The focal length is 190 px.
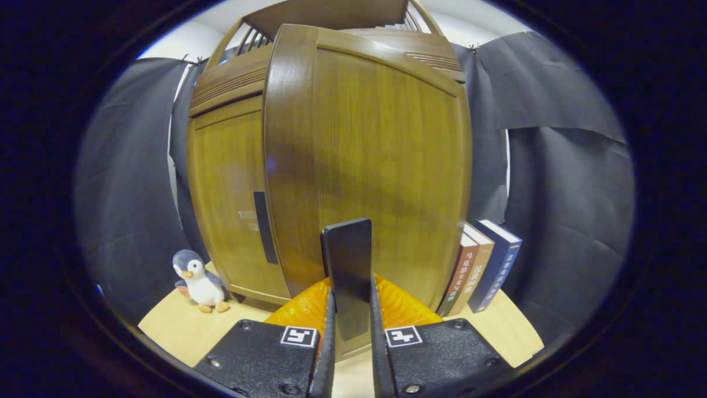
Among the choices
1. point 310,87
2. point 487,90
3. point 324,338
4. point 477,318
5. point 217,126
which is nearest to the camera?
point 324,338

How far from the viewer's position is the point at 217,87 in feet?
0.787

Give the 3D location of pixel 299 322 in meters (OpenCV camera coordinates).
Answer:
(-0.028, 0.072, 0.075)

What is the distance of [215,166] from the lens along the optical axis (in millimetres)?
291

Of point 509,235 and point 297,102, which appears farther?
point 509,235

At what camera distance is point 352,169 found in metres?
0.148

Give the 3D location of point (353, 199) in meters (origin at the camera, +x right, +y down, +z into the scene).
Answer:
(0.000, 0.000, 0.153)

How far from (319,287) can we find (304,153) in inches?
4.35

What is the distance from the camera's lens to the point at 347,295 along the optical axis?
0.117 metres

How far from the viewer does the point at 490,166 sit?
30.32 inches

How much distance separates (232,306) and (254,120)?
0.607 meters

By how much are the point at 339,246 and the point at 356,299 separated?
53 millimetres

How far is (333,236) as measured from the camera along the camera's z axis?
10.9cm

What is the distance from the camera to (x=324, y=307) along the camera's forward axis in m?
0.092

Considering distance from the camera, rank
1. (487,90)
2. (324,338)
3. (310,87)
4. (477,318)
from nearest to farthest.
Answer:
1. (324,338)
2. (310,87)
3. (477,318)
4. (487,90)

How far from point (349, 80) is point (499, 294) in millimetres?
708

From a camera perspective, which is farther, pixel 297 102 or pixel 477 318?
pixel 477 318

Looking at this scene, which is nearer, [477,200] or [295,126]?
[295,126]

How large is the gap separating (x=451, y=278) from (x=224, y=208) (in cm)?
50.9

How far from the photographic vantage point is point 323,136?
0.438ft

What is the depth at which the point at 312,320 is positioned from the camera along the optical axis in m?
0.078

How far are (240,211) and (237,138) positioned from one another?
0.511 feet

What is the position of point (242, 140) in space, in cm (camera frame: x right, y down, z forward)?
(-19.6, -11.9, 27.6)
